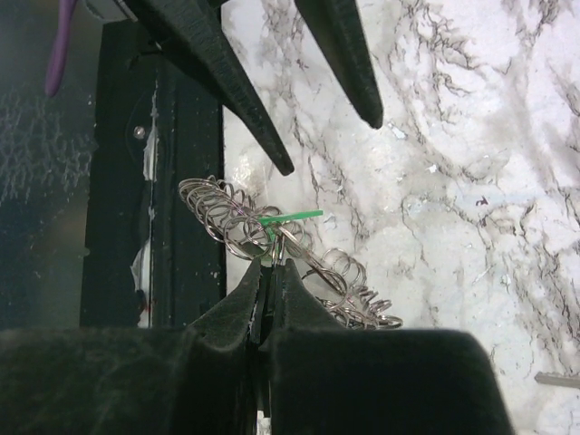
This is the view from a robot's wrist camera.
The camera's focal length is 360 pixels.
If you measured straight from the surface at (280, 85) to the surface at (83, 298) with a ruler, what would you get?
Around 25.6 centimeters
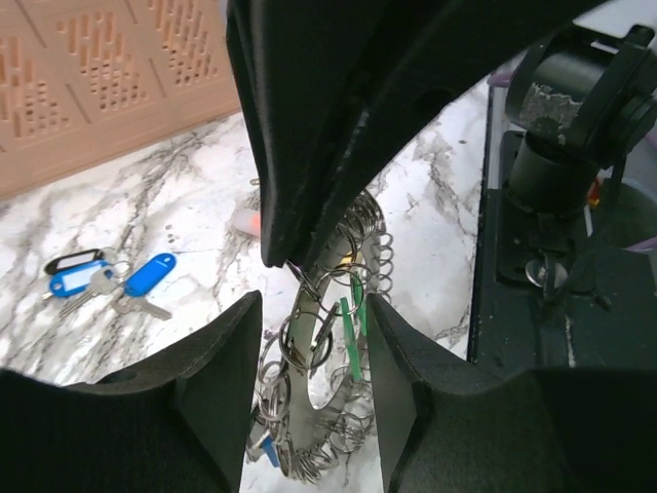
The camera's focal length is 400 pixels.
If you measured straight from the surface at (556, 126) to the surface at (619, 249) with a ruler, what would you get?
Around 13.1 centimeters
